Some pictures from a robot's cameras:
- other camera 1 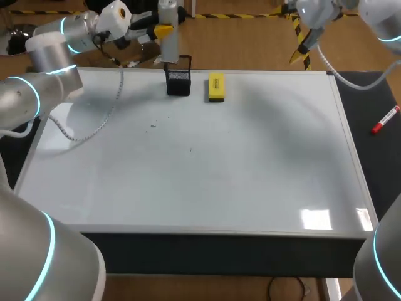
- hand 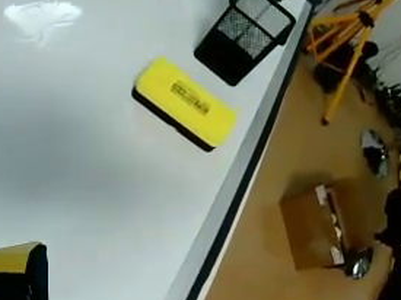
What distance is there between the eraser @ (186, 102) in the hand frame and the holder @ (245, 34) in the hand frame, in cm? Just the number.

10.6

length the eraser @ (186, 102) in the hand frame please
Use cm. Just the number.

11.2

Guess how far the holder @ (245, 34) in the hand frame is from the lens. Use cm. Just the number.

34.2

